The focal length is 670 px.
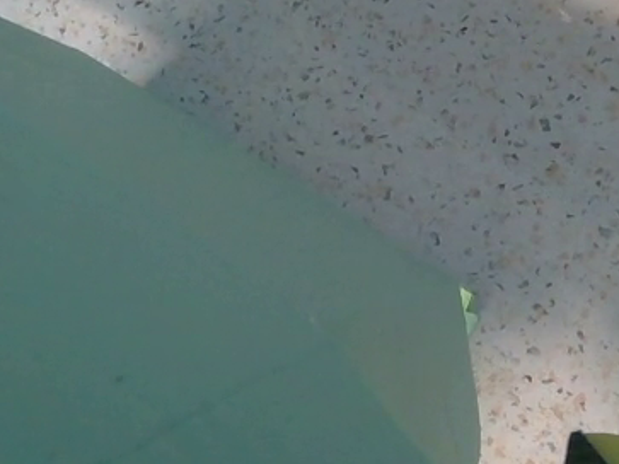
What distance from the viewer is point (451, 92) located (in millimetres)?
221

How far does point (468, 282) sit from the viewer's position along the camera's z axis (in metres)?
0.21

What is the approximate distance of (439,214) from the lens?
21.4 centimetres

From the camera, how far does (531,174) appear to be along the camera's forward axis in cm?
20.8

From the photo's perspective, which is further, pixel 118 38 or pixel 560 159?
pixel 118 38

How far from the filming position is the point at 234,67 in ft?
0.81

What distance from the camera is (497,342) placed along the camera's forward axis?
200 millimetres

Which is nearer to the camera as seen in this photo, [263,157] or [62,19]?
[263,157]

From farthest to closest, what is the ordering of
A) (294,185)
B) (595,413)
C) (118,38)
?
1. (118,38)
2. (294,185)
3. (595,413)

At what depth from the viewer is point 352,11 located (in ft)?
0.78

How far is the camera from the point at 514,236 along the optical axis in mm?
206

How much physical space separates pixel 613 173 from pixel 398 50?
0.08m

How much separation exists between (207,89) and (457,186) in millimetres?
99

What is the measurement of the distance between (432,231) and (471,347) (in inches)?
1.53

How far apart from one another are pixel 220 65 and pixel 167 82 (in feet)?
0.07

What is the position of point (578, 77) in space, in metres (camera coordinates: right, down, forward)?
(0.089, -0.051, 0.210)

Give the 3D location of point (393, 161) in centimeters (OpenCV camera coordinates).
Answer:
(2.8, -2.4, 22.2)

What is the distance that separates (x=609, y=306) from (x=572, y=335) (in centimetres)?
1.4

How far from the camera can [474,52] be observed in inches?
8.75

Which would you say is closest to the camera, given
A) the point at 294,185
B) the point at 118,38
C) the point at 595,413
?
the point at 595,413

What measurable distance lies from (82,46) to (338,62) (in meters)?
0.10

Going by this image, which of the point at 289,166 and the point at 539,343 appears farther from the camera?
the point at 289,166

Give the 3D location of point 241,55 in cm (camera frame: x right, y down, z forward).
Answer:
(-2.4, -6.4, 24.7)
